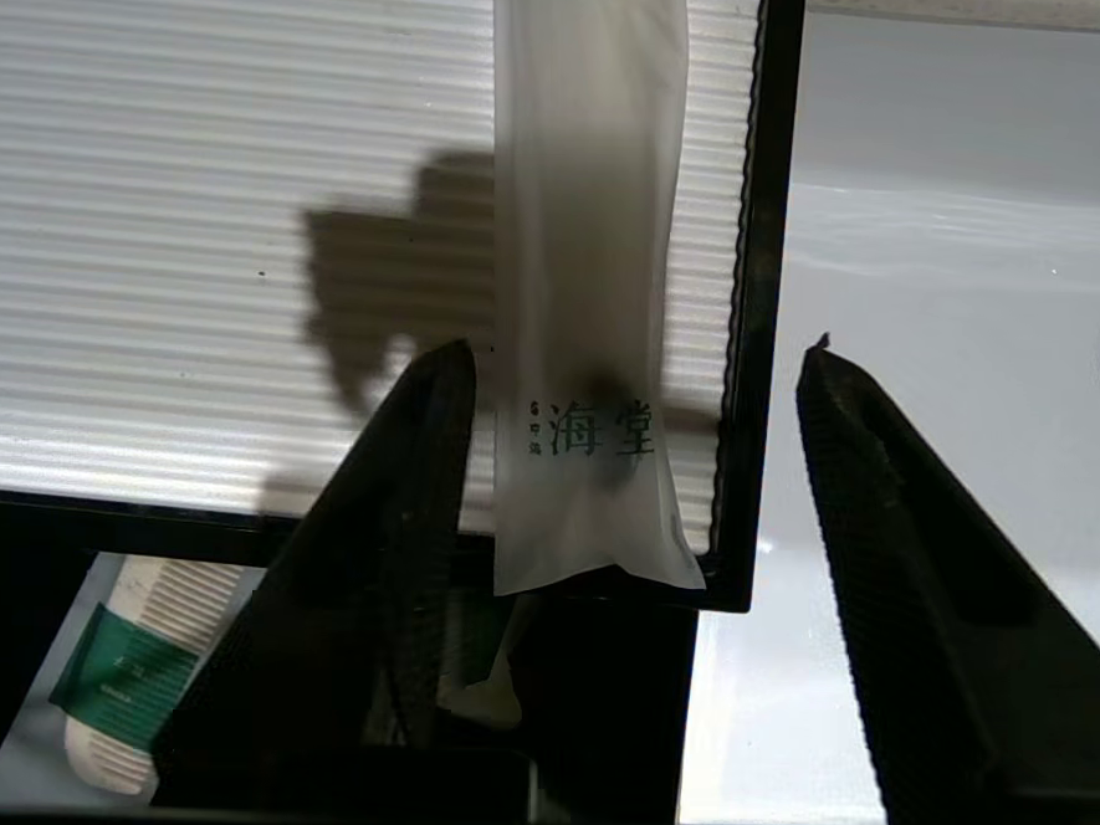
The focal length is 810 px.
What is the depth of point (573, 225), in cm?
15.2
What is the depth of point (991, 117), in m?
0.321
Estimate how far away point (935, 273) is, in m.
0.391
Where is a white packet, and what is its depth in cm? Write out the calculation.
Position in the image: (589, 8)
Endpoints: (498, 273), (664, 273)
Size in the image = 664 − 498 = 166 px
Physical size ≈ 3.2 cm
Distance from the camera = focal length × physical size ÷ size in the image = 810 × 3.2 ÷ 166 = 15.6 cm
